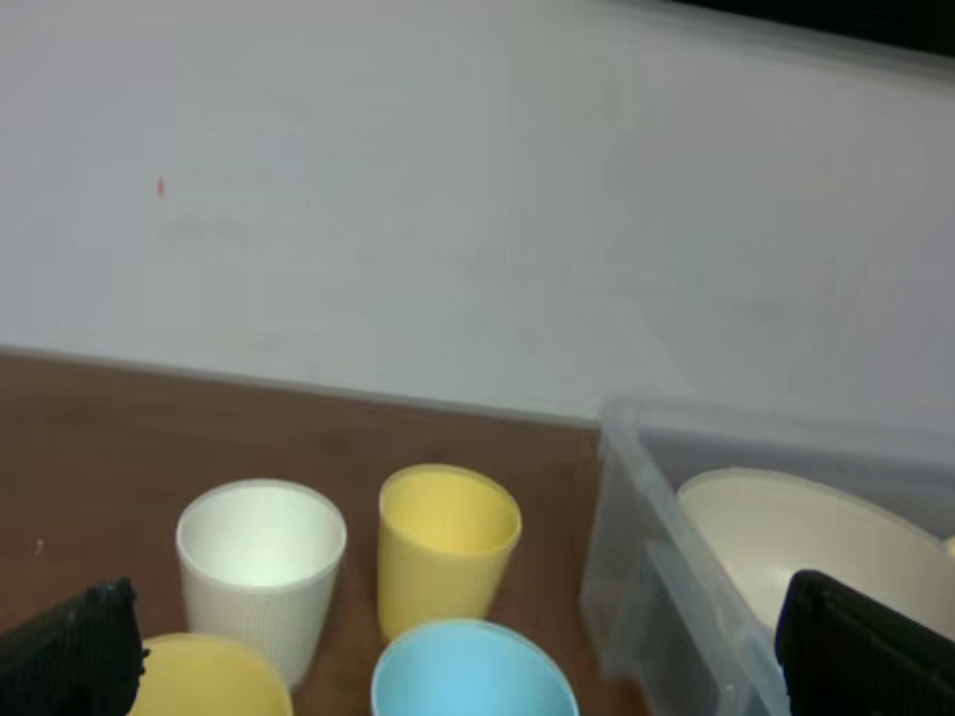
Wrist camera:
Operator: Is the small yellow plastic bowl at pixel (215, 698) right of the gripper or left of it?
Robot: Aligning the TCP with the small yellow plastic bowl at pixel (215, 698) requires a shift to the left.
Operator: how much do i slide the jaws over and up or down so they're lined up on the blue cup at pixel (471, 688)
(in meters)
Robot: In its own frame, the gripper should go toward the blue cup at pixel (471, 688) by 0.011 m to the right and 0.174 m down.
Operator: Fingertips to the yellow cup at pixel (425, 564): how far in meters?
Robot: The gap from the gripper tips to the yellow cup at pixel (425, 564) is around 0.239 m.
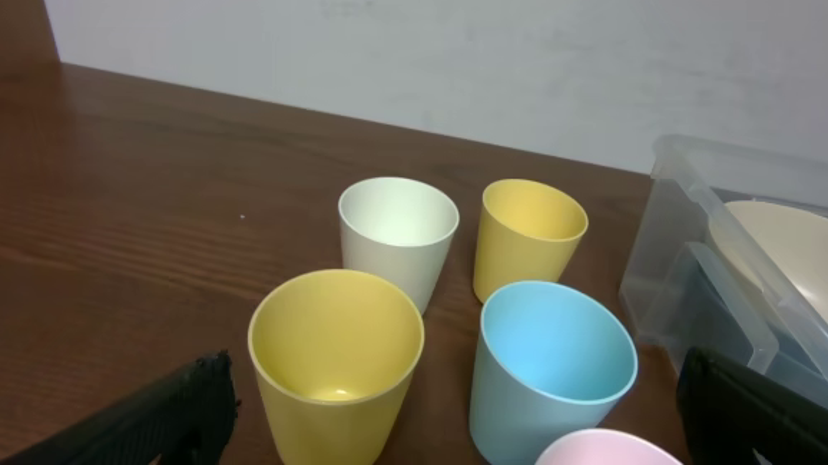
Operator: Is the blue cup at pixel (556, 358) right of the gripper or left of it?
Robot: Aligning the TCP with the blue cup at pixel (556, 358) requires a shift to the right.
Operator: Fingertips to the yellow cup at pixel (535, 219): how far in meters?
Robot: The gap from the gripper tips to the yellow cup at pixel (535, 219) is around 0.273 m.
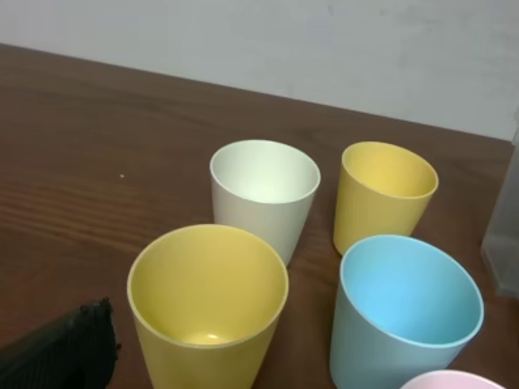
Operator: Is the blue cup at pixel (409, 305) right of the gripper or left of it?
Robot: Aligning the TCP with the blue cup at pixel (409, 305) requires a shift to the right.
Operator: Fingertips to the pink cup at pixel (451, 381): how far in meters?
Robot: The gap from the gripper tips to the pink cup at pixel (451, 381) is around 0.144 m.
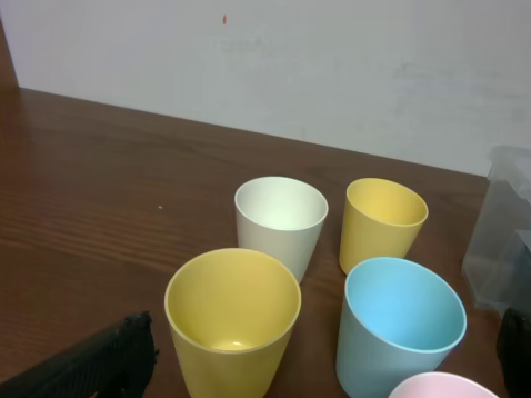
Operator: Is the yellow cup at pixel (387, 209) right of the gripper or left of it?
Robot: Aligning the TCP with the yellow cup at pixel (387, 209) requires a shift to the right.
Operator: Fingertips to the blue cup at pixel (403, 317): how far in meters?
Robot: The gap from the gripper tips to the blue cup at pixel (403, 317) is around 0.195 m.
